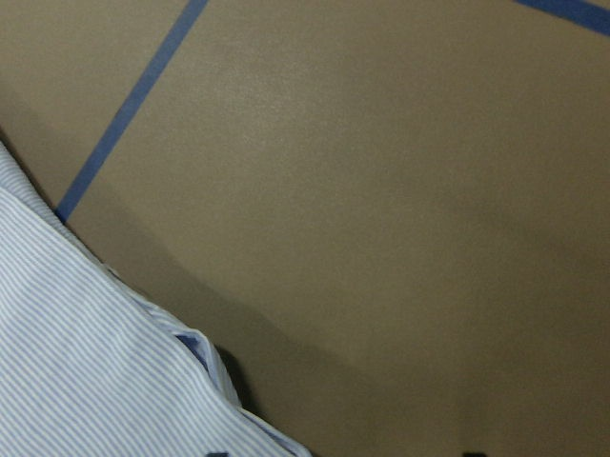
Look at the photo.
i need the depth for point (118,352)
Report lengths in centimetres. Reply in plain English.
It's roughly 18.7 cm from the lens.
i need the depth for point (144,287)
Report lengths in centimetres. Reply in plain English.
It's roughly 20.2 cm from the lens.
i need the depth for point (539,394)
Report lengths in centimetres. Reply in plain English.
It's roughly 14.9 cm from the lens.
i need the depth for point (554,312)
Report lengths in centimetres. Reply in plain English.
It's roughly 15.3 cm from the lens.
i need the depth for point (332,86)
Report lengths in centimetres. Reply in plain English.
It's roughly 19.4 cm from the lens.
i need the depth for point (422,277)
Report lengths in centimetres. Reply in plain English.
It's roughly 16.8 cm from the lens.
In this picture, how far from the camera is point (536,95)? Report lengths in centimetres. Reply in plain English.
It's 16.8 cm away.
